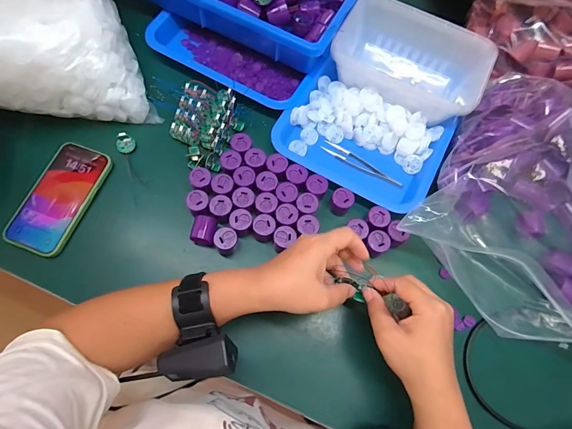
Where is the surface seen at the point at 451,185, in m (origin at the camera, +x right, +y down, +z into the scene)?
(0.211, -0.037, 0.436)

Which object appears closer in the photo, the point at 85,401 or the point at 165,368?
the point at 85,401

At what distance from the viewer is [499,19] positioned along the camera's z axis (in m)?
0.511

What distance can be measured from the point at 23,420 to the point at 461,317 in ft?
1.453

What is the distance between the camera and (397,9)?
0.512 metres

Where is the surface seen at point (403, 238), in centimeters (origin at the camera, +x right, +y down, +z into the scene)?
(14.7, 3.0, 42.7)

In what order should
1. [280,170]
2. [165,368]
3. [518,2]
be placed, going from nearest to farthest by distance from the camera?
[165,368] → [280,170] → [518,2]

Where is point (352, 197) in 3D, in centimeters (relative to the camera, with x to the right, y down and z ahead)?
(8.6, -2.2, 44.0)

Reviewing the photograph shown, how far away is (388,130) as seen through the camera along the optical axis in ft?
1.616

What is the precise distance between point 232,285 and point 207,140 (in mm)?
232

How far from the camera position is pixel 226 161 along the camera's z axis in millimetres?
445

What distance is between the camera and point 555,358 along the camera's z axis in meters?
0.425

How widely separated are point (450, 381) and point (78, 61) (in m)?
0.539

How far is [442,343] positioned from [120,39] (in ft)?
1.771

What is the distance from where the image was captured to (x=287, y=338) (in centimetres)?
39.4

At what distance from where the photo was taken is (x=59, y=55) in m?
0.392

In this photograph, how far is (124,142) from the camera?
46.7cm

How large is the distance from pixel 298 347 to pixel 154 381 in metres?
0.224

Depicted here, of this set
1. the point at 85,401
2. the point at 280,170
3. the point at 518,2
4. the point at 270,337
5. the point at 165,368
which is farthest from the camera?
the point at 518,2

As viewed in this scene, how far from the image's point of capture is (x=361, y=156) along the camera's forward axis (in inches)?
19.44

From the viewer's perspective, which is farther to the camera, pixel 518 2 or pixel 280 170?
pixel 518 2

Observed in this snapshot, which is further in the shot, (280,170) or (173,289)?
(280,170)

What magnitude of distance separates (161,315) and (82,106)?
31.1cm
